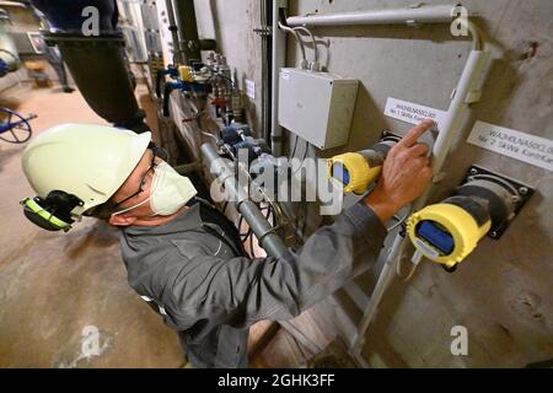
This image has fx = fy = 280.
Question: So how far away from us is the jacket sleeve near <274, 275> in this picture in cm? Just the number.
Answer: 61.5

